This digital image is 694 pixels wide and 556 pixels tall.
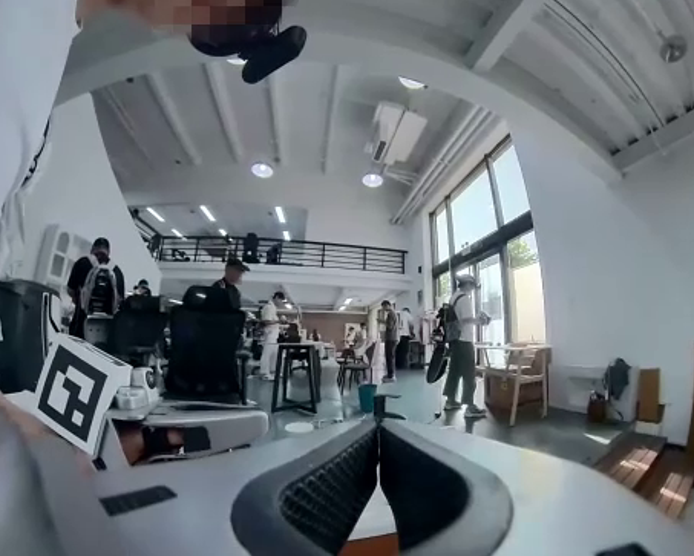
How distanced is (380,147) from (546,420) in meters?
5.594

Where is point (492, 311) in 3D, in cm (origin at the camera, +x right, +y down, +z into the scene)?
(272.7, 59.4, 379.6)

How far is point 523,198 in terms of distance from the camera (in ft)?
10.698

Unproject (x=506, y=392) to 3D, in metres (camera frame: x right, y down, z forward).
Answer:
(1.818, 1.302, 2.077)

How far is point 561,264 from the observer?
2.223m

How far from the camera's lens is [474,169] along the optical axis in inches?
184.47

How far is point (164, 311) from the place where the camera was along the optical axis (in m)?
1.535

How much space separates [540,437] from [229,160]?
938.1 centimetres

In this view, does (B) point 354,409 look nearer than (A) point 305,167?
Yes

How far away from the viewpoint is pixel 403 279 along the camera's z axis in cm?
715.4

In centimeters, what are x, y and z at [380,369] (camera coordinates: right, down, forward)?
(65.4, 183.6, 434.3)

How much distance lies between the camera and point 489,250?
4.018 meters

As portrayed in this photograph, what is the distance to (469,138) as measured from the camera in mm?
4228

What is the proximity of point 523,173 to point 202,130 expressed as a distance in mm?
7852

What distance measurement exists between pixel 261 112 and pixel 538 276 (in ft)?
23.757

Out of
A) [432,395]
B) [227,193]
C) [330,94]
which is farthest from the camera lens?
[227,193]

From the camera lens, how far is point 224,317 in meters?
1.599

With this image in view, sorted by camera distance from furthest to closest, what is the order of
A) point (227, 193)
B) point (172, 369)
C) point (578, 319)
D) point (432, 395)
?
point (227, 193)
point (432, 395)
point (578, 319)
point (172, 369)

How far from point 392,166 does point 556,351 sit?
6086mm

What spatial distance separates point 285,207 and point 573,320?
24.770 feet

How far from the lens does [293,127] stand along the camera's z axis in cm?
590.0

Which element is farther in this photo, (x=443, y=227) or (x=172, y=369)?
(x=443, y=227)

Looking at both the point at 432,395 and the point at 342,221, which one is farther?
the point at 342,221
